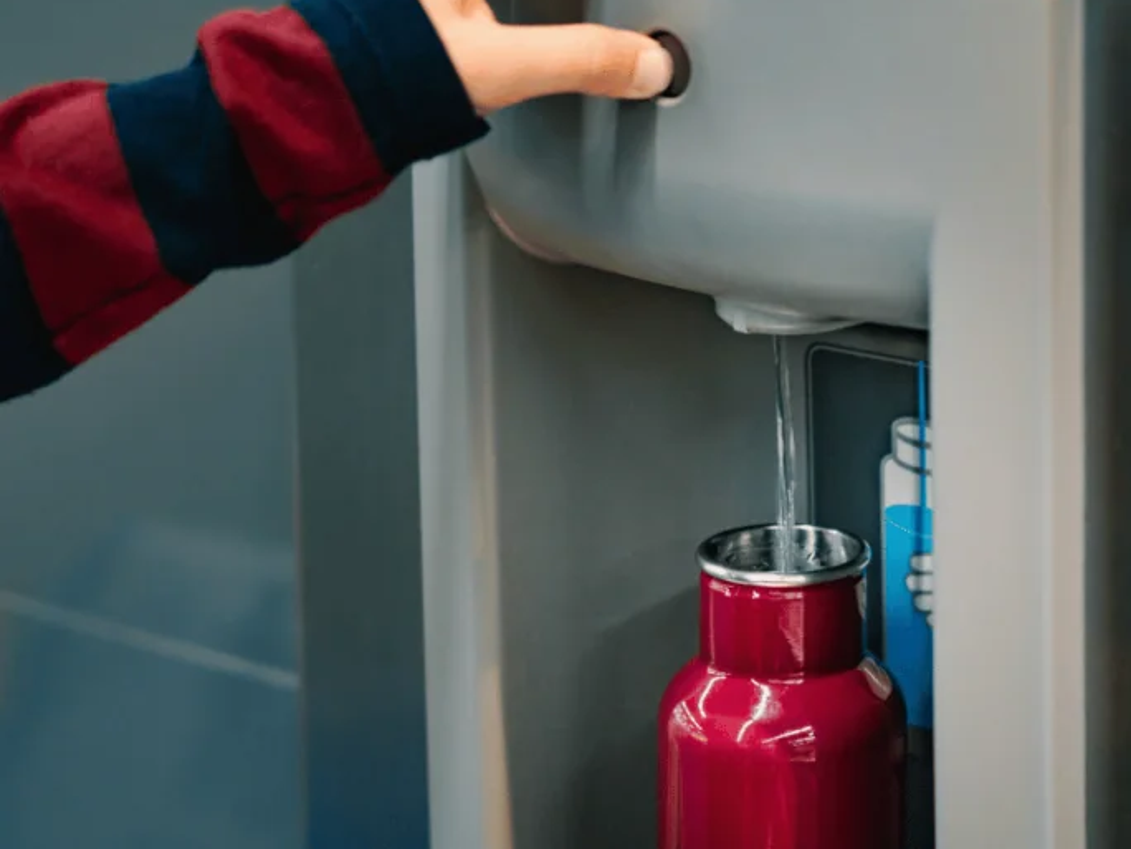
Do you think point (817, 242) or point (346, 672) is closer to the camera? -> Point (817, 242).
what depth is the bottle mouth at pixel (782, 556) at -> 1.20 m.
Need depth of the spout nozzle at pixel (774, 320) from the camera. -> 1.15 m.
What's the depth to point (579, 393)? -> 1.21 m.
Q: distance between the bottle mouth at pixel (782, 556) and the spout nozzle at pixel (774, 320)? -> 0.09 m.
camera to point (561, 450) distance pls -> 1.21 m.
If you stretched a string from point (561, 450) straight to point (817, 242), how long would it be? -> 0.16 m.
